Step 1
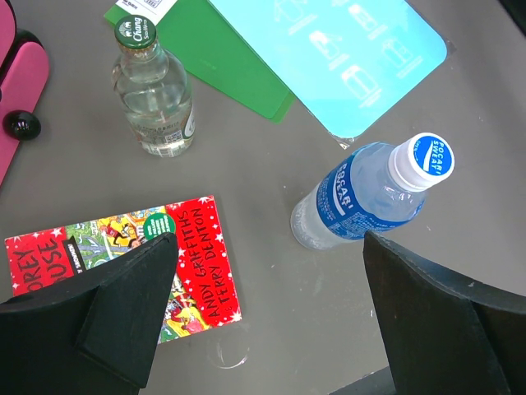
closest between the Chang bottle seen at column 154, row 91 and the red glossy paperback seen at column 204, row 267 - The Chang bottle.
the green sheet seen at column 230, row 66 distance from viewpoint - 0.406 meters.
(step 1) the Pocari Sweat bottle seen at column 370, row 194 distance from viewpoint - 0.210 meters.
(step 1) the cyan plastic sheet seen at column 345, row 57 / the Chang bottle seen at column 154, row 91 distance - 0.289 meters.
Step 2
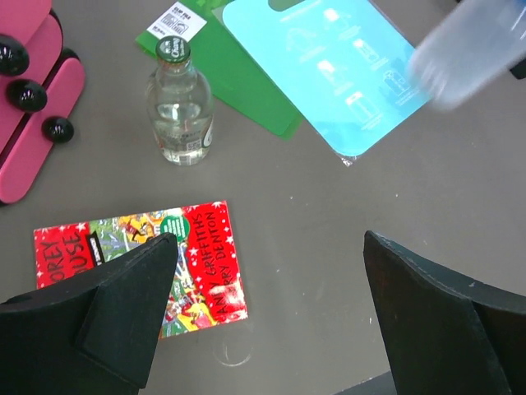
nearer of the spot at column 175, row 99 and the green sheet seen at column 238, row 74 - The spot at column 175, row 99.
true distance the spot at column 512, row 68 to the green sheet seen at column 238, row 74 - 0.484 meters.
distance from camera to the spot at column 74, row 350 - 0.074 meters.
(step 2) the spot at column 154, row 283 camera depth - 0.122 meters.
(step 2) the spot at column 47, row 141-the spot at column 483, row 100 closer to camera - The spot at column 47, row 141.
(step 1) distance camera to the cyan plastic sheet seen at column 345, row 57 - 0.437 meters.
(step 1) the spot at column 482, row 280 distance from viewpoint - 0.392 meters.
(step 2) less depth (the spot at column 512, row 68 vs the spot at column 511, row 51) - The spot at column 511, row 51.
